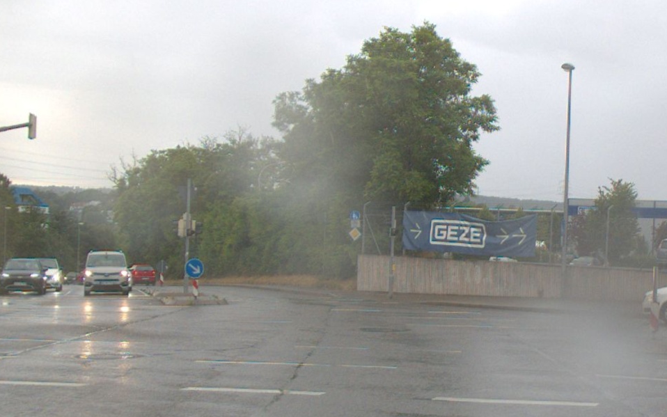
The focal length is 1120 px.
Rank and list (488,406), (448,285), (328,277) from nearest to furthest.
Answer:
(488,406) → (448,285) → (328,277)

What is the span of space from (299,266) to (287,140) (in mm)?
7270

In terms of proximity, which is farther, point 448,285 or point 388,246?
point 388,246

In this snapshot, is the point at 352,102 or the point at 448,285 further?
the point at 352,102

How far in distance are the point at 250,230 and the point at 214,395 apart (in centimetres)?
6890

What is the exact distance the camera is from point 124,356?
17703 millimetres

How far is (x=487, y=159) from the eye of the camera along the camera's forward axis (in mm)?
49046

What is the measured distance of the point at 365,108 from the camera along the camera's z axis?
2145 inches

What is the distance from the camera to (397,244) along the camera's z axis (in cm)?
4939

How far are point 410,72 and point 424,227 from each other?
6.59 m

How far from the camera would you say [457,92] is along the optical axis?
52526 millimetres

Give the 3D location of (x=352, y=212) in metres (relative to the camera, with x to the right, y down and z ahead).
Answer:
(0.81, 0.17, 48.04)

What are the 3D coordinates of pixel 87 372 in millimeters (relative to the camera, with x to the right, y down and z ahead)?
(-3153, 2019, 14947)

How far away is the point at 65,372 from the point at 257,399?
13.8 ft

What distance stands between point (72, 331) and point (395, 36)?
2842cm

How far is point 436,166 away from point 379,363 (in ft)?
113

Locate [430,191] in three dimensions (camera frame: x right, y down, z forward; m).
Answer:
(4.36, -0.73, 50.71)

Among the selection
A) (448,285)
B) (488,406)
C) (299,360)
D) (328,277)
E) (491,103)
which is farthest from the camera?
(328,277)

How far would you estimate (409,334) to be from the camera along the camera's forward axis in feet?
73.0

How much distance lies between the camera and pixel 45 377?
14.6 meters

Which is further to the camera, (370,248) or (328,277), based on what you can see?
(328,277)

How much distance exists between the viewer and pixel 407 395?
1241 cm

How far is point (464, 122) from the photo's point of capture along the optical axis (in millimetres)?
50855
